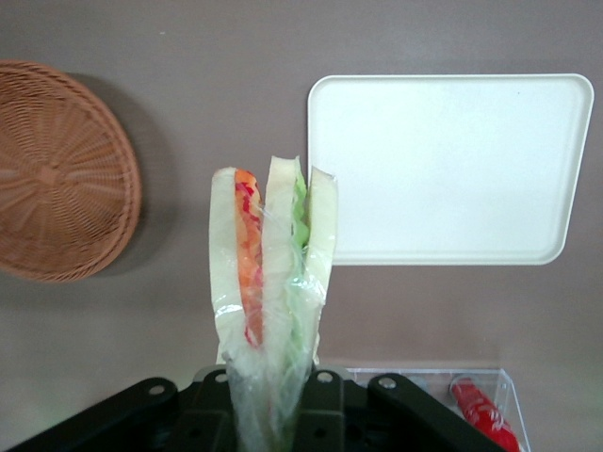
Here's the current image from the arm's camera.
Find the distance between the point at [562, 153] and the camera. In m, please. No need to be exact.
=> Approximately 0.51 metres.
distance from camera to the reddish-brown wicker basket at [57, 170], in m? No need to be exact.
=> Approximately 0.51 metres.
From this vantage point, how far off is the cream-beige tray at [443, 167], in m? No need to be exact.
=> Approximately 0.52 metres.
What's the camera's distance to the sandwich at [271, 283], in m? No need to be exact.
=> Approximately 0.14 metres.
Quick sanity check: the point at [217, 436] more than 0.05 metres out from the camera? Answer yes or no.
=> Yes.
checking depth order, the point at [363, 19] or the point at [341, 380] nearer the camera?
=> The point at [341, 380].
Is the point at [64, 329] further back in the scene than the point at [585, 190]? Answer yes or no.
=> Yes.
